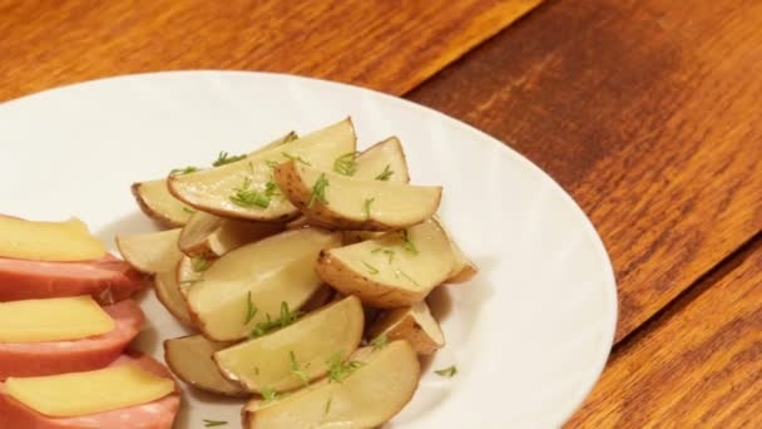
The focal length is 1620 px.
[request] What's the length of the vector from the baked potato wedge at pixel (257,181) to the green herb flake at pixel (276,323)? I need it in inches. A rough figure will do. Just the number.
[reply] 2
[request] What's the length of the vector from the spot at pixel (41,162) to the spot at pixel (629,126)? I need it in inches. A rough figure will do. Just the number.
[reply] 10
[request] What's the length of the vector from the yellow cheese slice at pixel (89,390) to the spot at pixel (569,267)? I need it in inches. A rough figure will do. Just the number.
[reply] 7
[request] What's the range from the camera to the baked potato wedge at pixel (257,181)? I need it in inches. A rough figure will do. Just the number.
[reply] 21
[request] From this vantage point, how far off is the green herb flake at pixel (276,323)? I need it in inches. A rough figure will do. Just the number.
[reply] 20
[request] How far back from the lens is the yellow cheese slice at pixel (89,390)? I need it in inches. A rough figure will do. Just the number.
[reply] 19
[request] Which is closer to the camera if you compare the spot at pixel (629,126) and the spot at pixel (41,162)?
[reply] spot at pixel (41,162)
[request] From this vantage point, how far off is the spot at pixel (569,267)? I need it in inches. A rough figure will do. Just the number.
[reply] 21
